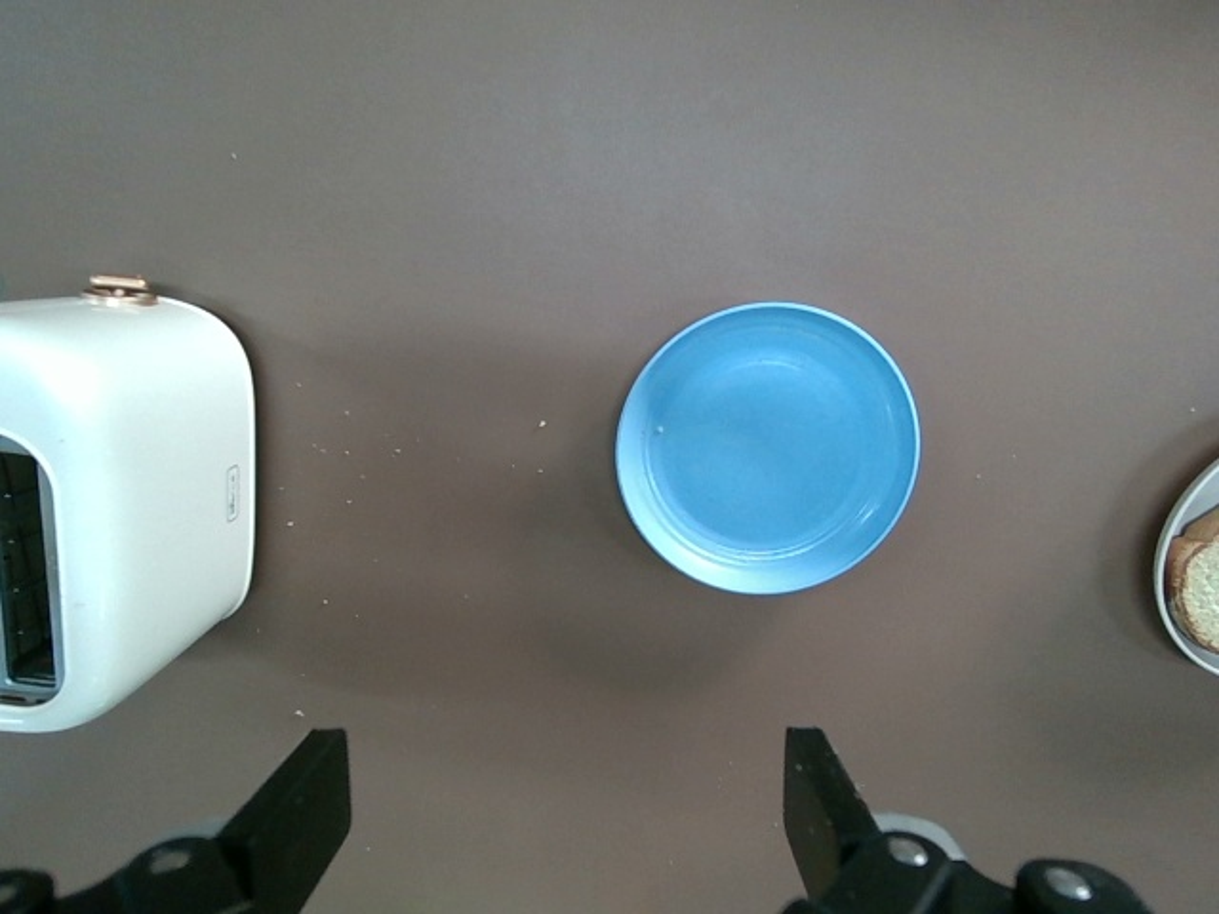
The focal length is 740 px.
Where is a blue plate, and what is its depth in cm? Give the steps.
Position in the image: (766, 448)
Edges: (616, 449), (920, 449)
Size in the image = 920 - 616 = 304 px
Real size ≈ 19.9 cm
Depth = focal length * real size / size in the image = 740 * 19.9 / 304 = 48.4 cm
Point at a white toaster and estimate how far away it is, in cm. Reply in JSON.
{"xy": [115, 503], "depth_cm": 36.8}
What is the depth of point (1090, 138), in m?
0.451
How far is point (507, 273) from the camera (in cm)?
48.2
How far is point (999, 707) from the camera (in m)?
0.560
